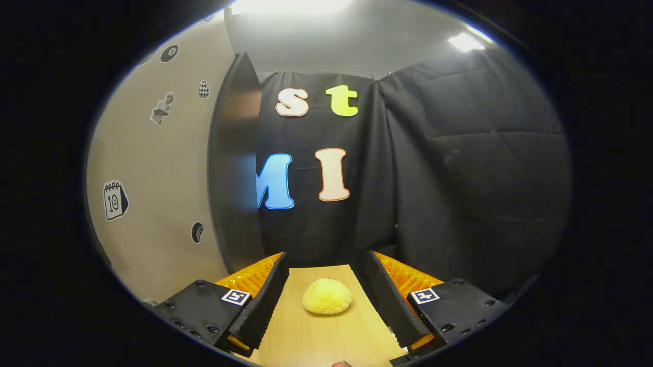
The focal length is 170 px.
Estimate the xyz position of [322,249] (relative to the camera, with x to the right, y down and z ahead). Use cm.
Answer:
(-3.2, 40.7, 88.6)

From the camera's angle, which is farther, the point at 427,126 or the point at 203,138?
the point at 427,126

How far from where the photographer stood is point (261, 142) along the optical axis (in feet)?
2.66

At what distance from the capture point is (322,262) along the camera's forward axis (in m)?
0.90

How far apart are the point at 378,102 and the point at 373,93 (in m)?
0.12

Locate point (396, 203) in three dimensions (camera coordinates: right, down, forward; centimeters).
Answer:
(37.3, 9.7, 83.7)

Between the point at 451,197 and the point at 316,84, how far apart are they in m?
1.08

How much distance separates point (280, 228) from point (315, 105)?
833mm

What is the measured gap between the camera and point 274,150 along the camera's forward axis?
0.83m

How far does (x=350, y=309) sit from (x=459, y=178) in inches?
28.12

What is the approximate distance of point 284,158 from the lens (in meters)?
0.84

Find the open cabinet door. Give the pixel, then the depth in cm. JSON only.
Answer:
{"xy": [234, 163], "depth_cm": 38.7}

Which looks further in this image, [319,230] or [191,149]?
[319,230]

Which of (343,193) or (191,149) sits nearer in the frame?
(191,149)

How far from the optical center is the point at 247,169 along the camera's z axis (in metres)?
0.50

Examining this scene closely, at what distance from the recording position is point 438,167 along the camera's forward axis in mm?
616

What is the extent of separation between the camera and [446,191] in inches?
23.05

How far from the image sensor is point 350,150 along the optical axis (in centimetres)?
90.8
